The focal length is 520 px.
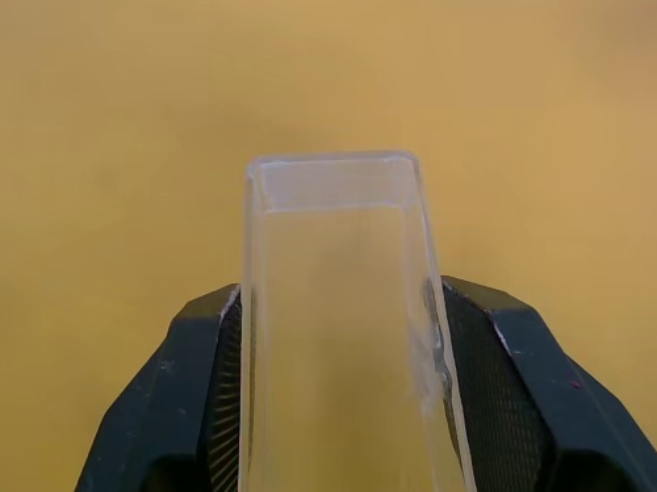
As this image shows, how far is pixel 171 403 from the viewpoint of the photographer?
6.2 centimetres

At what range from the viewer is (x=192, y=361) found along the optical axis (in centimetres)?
6.7

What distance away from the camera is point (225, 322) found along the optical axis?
7.6cm

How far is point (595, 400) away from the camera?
63 mm

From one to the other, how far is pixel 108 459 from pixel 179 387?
0.011m

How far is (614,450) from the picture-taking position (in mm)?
59

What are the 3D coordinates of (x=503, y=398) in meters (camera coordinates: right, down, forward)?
(0.023, 0.020, 0.069)

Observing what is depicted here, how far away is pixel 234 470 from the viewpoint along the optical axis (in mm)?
71

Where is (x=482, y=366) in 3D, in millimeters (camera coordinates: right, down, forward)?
(22, 17, 75)

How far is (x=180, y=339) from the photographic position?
7.0cm

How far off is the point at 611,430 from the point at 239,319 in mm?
53

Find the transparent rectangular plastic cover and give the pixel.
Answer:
(335, 332)

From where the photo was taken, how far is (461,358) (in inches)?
3.25
